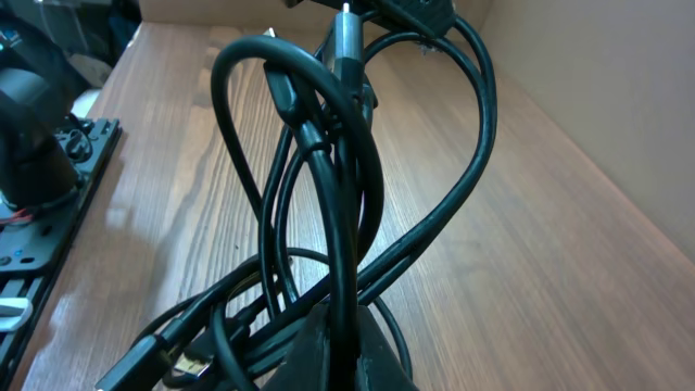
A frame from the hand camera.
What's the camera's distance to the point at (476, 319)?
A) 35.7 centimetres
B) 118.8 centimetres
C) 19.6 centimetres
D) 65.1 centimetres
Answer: A)
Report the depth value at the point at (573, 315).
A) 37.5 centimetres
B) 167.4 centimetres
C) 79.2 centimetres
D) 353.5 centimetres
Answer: A)
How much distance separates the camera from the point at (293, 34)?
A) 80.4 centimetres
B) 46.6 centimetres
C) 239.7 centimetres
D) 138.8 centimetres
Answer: A)
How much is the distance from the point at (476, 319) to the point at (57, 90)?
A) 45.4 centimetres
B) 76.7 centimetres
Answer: A)
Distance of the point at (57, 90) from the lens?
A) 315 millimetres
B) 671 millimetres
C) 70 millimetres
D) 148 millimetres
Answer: A)
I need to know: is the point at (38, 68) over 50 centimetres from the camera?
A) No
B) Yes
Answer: A)
